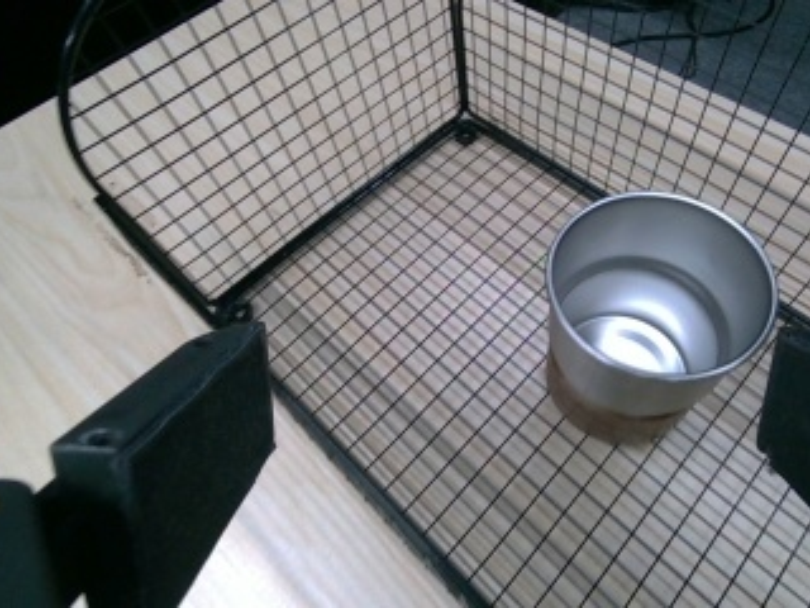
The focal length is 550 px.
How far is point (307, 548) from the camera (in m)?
0.241
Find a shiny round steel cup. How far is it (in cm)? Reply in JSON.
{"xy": [659, 272], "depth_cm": 24.3}
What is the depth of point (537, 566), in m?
0.230
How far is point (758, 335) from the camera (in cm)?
17.8
